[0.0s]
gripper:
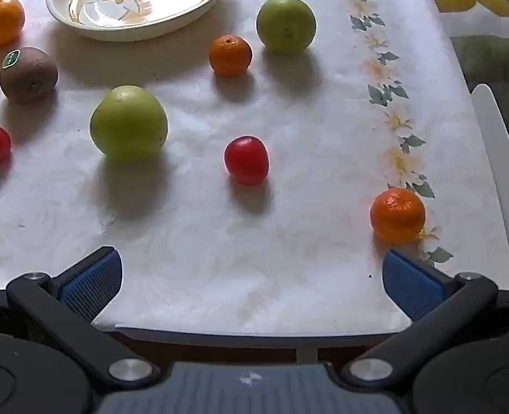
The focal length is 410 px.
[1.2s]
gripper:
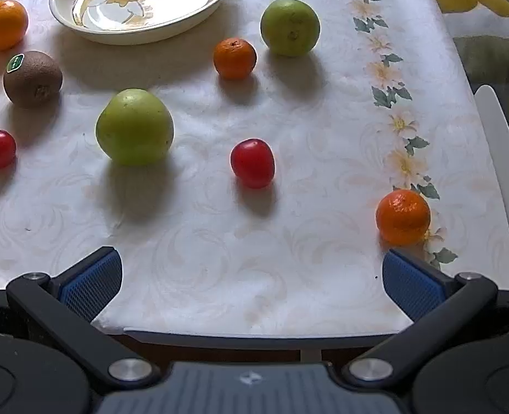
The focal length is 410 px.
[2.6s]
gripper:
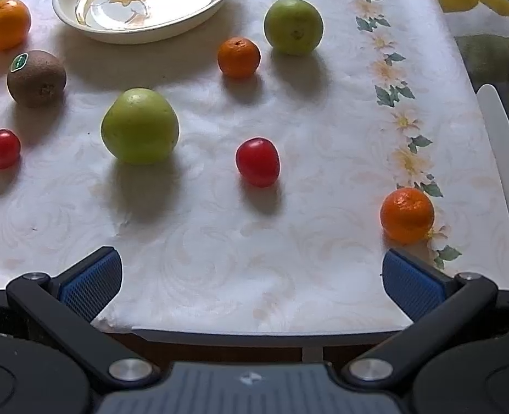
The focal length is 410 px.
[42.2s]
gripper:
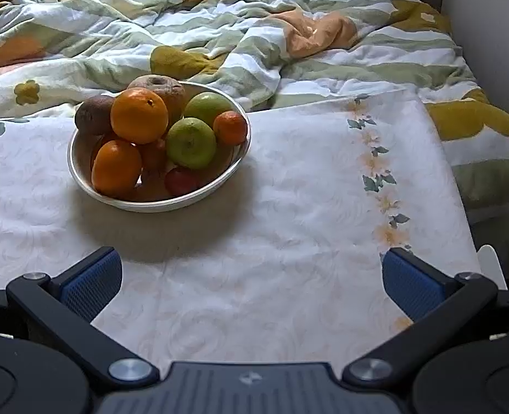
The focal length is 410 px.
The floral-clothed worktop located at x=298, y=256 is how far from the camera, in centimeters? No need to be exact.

Somewhere near 37 cm.

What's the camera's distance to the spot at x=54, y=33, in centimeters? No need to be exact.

It's about 90 cm away.

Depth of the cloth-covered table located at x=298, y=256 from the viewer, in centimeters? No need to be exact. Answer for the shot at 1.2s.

It's about 27 cm away.

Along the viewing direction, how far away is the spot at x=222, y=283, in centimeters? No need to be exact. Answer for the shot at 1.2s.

26 cm or so.

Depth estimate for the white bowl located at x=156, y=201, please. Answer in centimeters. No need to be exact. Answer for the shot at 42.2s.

36 cm, roughly.

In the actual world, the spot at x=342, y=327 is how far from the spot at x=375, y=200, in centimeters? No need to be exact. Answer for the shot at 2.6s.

They're about 10 cm apart.

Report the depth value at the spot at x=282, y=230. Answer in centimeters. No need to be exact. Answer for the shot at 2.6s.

It's roughly 28 cm from the lens.

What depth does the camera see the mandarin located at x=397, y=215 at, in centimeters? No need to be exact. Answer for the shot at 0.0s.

About 25 cm.

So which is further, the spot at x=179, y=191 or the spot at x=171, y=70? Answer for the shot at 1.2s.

The spot at x=171, y=70.

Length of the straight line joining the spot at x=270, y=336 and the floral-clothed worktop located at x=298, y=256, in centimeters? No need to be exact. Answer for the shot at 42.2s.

About 8 cm.

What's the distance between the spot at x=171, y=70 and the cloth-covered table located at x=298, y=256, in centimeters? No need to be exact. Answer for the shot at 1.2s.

Just about 20 cm.

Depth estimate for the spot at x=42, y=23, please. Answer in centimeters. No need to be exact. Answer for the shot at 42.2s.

About 88 cm from the camera.

